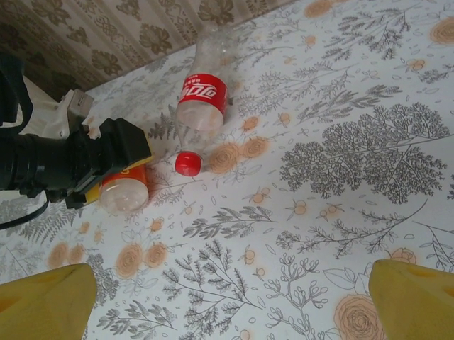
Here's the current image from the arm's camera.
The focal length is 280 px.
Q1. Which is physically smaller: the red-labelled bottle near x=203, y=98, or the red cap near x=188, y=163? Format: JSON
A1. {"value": "red cap"}

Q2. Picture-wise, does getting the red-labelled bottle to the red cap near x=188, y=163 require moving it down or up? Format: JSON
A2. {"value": "down"}

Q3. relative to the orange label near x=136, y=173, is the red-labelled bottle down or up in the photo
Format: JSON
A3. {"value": "up"}

